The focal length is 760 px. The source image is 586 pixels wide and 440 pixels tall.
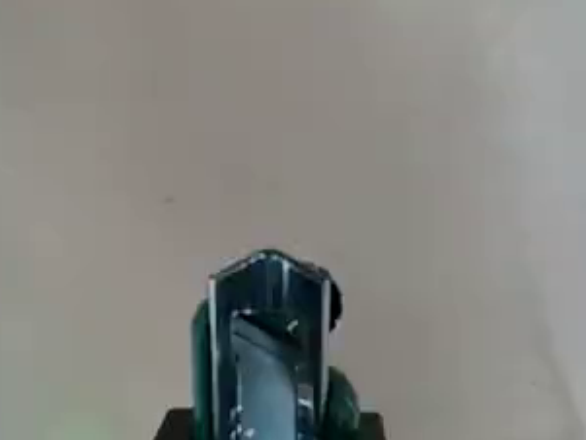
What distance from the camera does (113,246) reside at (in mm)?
571

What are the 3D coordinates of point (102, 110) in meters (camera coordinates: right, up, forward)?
(-0.126, 0.073, 0.504)

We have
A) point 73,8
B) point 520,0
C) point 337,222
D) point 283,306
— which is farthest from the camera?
point 337,222

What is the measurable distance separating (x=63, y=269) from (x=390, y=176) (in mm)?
265

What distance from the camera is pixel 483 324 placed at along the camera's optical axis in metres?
0.579

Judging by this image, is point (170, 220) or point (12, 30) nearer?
point (12, 30)

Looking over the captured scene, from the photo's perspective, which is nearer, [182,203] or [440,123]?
[440,123]

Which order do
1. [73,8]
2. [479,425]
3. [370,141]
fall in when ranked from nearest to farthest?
[73,8], [370,141], [479,425]

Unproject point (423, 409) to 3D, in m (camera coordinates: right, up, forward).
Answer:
(0.111, -0.161, 0.641)

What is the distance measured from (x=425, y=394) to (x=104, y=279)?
0.911ft

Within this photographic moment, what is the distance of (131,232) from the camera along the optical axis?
0.562m

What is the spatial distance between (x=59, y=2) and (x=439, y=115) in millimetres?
246

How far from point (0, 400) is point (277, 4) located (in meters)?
0.453

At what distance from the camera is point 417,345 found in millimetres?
599

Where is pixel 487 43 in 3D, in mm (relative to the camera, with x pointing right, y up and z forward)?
(117, 106, 450)

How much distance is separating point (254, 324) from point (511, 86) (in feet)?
1.208

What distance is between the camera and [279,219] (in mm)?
540

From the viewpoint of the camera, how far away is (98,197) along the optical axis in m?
0.546

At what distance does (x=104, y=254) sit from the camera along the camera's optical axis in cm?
57.6

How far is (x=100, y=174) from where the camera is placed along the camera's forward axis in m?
0.535

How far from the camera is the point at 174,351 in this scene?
62.9 centimetres

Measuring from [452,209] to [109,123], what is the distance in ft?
0.788

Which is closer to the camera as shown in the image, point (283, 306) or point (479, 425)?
point (283, 306)
